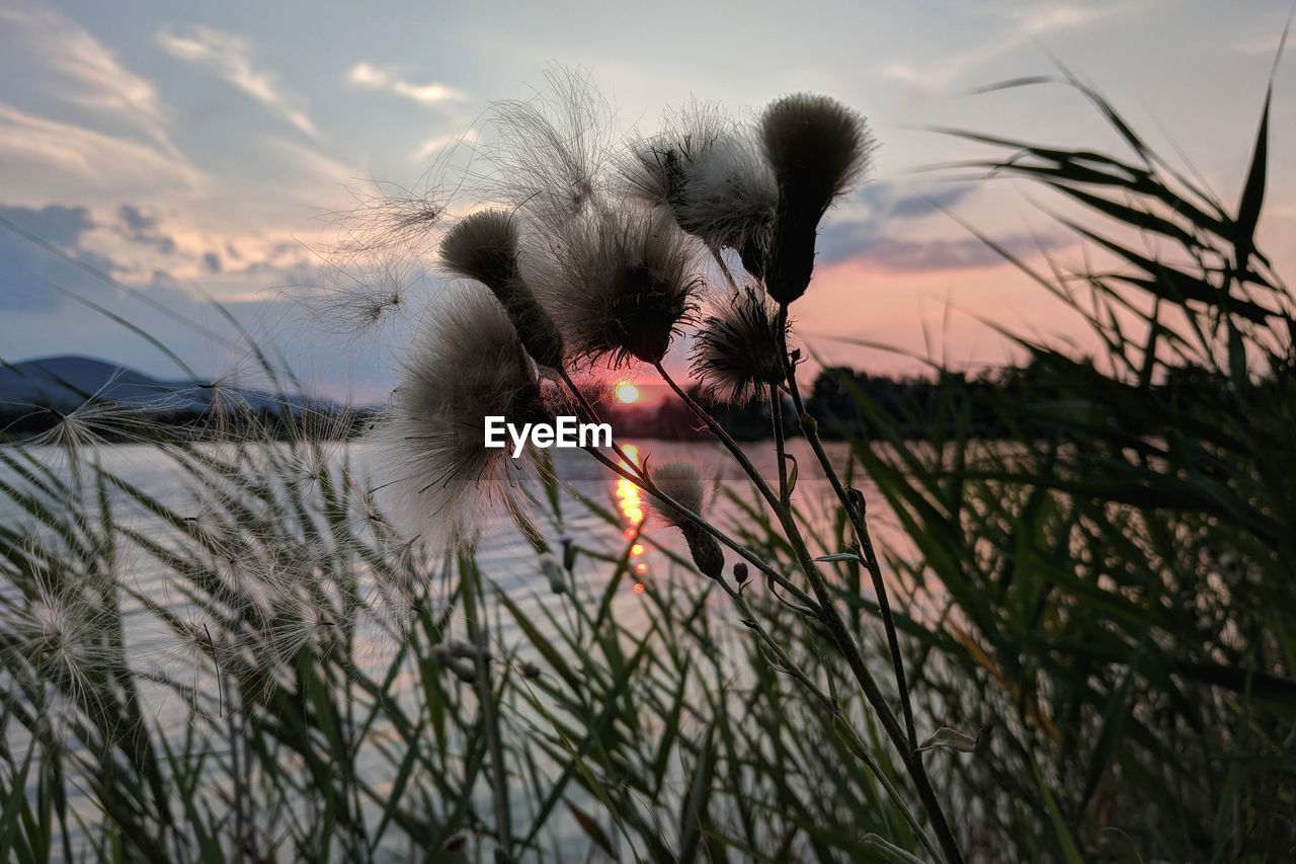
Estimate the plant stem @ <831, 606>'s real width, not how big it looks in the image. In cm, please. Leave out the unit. 0.3
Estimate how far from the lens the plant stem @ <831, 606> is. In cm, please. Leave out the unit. 18.3
